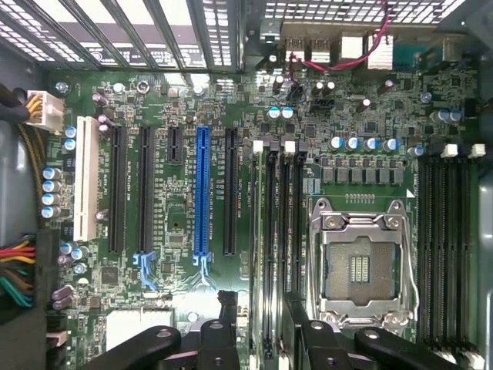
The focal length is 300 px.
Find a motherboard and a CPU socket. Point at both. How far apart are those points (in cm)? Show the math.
Motherboard: at (260, 185), depth ≈ 22.1 cm
CPU socket: at (367, 287), depth ≈ 22.1 cm
Gap in the image plane ≈ 10.8 cm
Depth gap = 22.1 − 22.1 = 0.0 cm
Straight-line distance = √(gap in the image plane² + depth gap²) = √(10.8² + 0.0²) = 10.8 cm
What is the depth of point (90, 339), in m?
0.218
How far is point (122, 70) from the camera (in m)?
0.222
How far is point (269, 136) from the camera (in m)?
0.223
